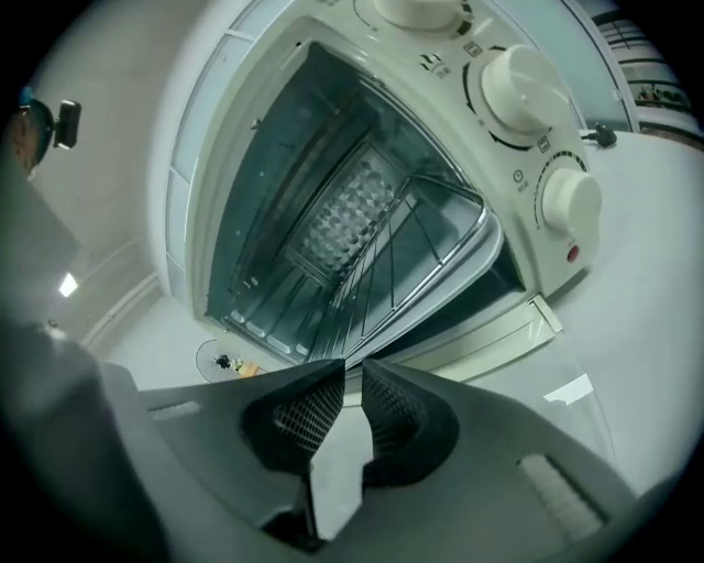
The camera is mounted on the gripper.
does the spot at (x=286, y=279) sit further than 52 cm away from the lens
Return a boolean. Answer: false
